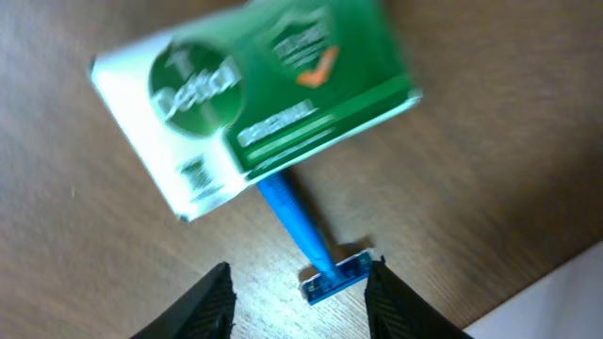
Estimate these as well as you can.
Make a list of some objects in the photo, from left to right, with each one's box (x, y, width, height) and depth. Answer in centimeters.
- green and white box: [90, 0, 330, 220], 8.8 cm
- blue disposable razor: [258, 173, 114, 132], 14.9 cm

